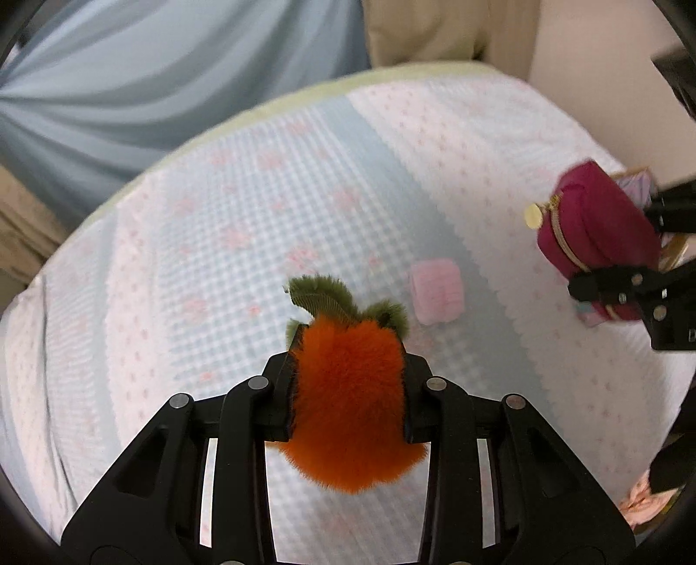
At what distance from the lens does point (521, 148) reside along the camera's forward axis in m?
0.348

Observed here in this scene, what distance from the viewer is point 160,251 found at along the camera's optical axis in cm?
32.4

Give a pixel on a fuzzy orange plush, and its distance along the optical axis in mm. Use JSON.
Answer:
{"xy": [348, 404], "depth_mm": 73}

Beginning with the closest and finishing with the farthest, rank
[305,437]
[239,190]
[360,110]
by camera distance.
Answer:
1. [305,437]
2. [239,190]
3. [360,110]

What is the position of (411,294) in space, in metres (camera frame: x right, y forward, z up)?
(0.065, 0.266, -0.020)

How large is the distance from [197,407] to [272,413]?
26 millimetres

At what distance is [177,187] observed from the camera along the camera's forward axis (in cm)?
37.7

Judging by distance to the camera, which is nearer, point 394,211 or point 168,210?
point 394,211

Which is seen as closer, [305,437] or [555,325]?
[305,437]

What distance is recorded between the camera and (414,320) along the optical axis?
0.832ft

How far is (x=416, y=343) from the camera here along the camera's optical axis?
24.4 cm

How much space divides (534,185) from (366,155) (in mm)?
259

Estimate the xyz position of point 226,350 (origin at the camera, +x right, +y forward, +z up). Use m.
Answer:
(-0.127, 0.256, -0.080)

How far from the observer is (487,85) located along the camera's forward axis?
44.9 centimetres

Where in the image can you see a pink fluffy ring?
(436, 297)

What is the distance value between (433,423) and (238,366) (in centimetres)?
23.3

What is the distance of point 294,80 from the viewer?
22.65 inches

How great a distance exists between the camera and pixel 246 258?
0.302 meters

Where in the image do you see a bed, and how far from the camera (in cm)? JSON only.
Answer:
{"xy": [217, 242], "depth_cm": 31.7}

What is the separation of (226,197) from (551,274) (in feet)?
1.461
